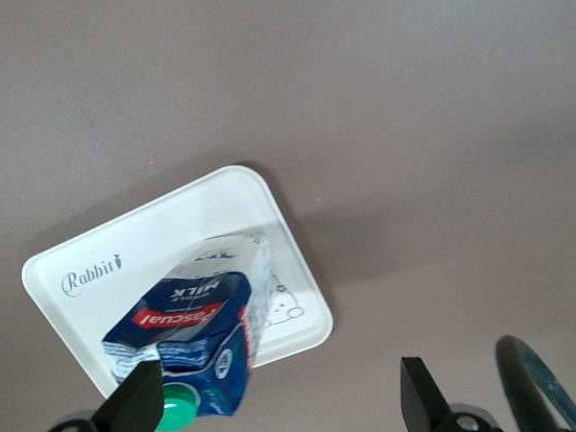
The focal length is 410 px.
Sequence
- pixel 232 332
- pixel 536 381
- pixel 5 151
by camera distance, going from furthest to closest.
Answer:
pixel 5 151 → pixel 536 381 → pixel 232 332

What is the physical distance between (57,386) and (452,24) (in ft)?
1.963

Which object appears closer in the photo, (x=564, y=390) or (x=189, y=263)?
(x=189, y=263)

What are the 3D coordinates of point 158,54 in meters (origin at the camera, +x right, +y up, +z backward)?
(-0.120, 0.149, -0.379)

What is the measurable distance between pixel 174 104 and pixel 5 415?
470mm

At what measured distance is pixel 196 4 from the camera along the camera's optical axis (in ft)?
1.187

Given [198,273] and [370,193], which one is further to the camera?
[370,193]

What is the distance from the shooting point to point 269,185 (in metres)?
0.405

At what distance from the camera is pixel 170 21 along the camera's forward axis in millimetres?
369

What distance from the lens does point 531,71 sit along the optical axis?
34.4cm

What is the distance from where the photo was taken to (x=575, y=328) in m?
0.414

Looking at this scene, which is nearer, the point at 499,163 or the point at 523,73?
the point at 523,73

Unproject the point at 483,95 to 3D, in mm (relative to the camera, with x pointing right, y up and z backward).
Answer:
(177, 109, -355)

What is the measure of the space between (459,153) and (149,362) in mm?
330

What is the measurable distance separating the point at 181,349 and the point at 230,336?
0.113 feet

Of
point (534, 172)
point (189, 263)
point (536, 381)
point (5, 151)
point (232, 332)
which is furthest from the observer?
point (5, 151)

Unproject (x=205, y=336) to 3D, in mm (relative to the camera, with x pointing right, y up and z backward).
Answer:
(-47, -69, -232)

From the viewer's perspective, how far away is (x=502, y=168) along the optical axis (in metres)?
0.373

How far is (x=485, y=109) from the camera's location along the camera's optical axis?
1.176 ft

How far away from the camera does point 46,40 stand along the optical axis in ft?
1.268

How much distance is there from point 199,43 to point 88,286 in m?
0.289

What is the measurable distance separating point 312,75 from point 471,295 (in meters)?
0.277

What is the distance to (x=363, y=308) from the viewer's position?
436 mm
